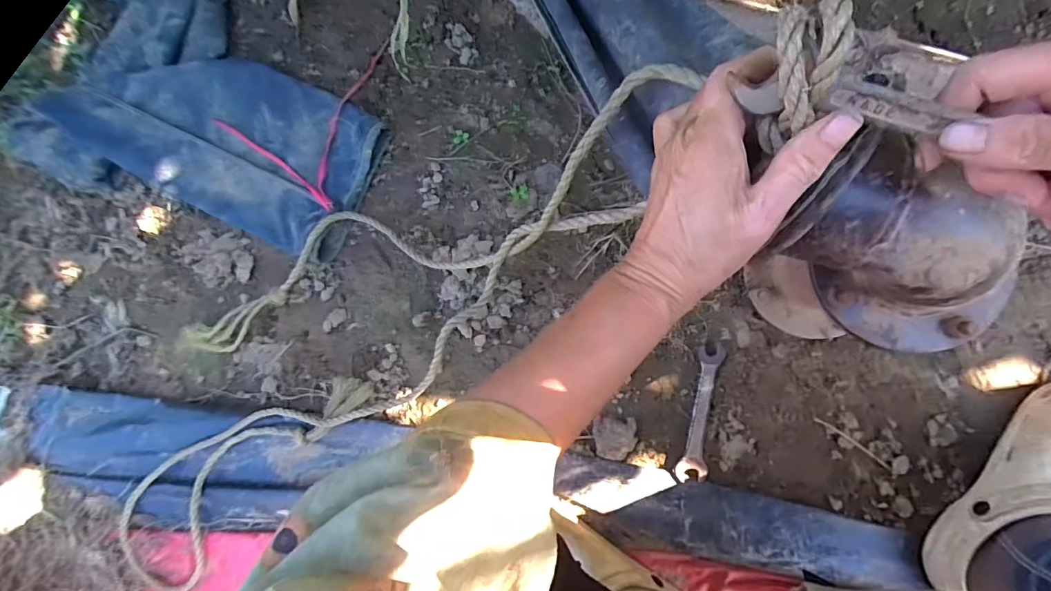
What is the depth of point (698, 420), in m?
0.535
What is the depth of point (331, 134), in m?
0.584
